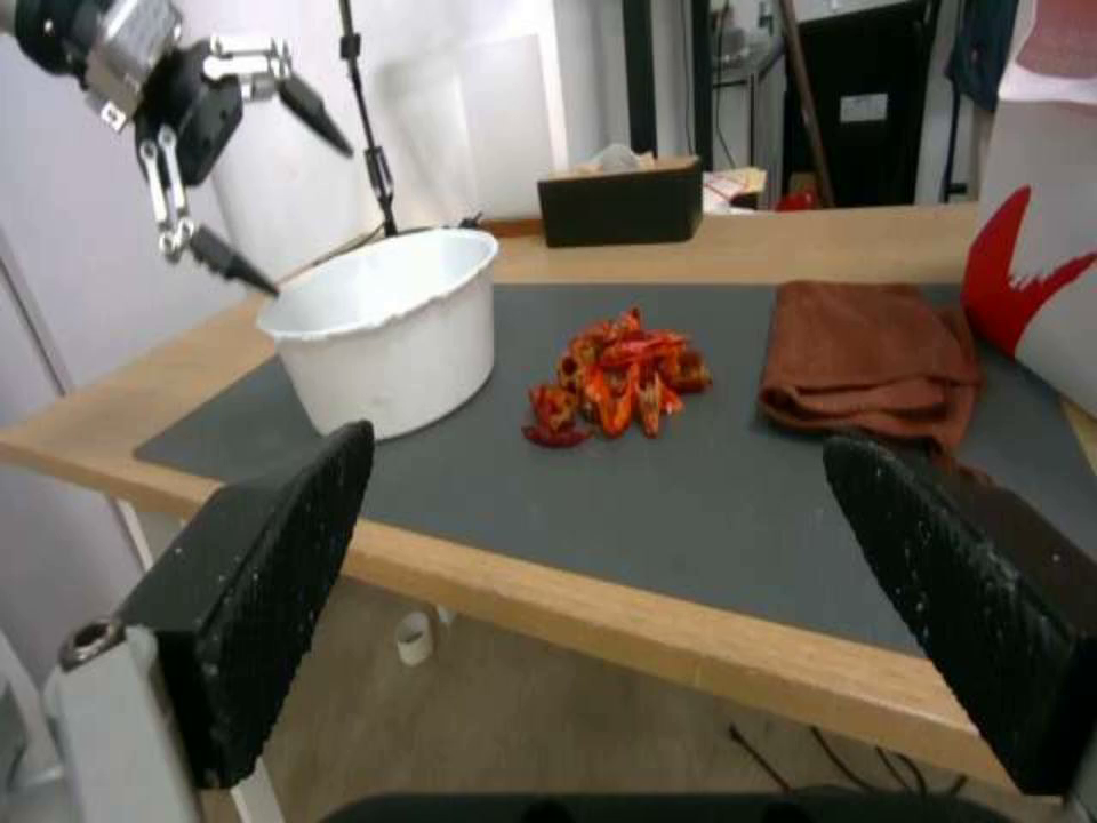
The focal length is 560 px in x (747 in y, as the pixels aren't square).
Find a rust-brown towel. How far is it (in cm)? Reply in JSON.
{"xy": [870, 358], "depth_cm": 44.6}
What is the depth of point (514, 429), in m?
0.486
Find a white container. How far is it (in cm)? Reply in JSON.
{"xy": [383, 333], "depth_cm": 45.8}
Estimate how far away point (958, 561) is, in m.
0.084
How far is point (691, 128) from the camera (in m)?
1.381
